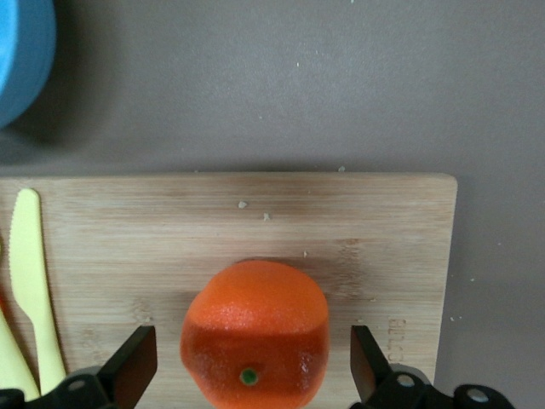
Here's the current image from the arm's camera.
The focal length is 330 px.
Looking at this shot, are the fingertips on the right side of the pale yellow knife at column 35, row 281? Answer yes or no. yes
Taking the pale yellow knife at column 35, row 281 as reference, does the orange at column 255, row 334 lie to the right or left of it in the picture? right
